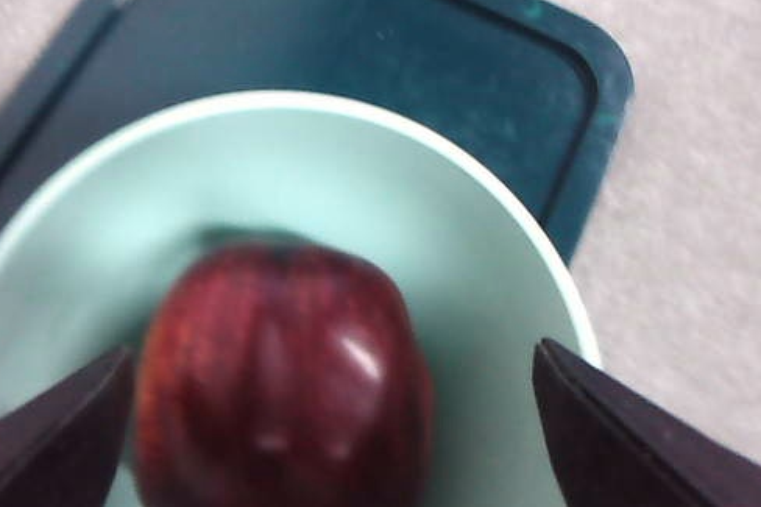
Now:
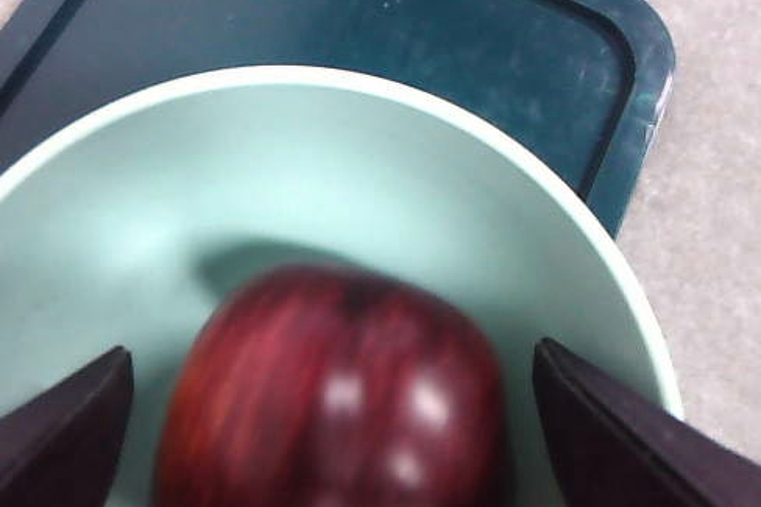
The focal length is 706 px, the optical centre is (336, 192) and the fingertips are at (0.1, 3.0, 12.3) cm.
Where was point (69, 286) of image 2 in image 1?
[98, 282]
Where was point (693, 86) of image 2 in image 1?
[650, 110]
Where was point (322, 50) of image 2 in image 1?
[320, 75]
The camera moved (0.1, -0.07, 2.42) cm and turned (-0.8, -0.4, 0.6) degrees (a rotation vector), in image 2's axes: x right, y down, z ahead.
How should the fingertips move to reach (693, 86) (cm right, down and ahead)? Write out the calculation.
Same point in image 1: (650, 110)
Lens distortion: small
Without the rotation = (650, 110) rotated by (0.8, 0.4, -0.6) degrees = (656, 96)
Shift in x = 656 - 693 = -37 px
Pixels from centre = 656 - 336 = 320 px
Depth = (focal length · move right - pixels from centre · move ahead) / shift = (706 · 0.1 - 320 · 2.42) / (-37) = (70.6 - 774.4) / (-37) = -703.8 / (-37) = 19.0 cm
Right of the camera = (x - centre x) · depth / focal length = (693 - 336) · 19.0 / 706 = 9.6 cm
Down from the camera = (y - centre y) · depth / focal length = (86 - 192) · 19.0 / 706 = -2.9 cm
Offset = (right, down, depth) - fingertips = (9.6, -2.9, 19.0) - (0.1, 3.0, 12.3) = (9.5, -5.9, 6.7) cm
Is that point where the fingertips would close? no
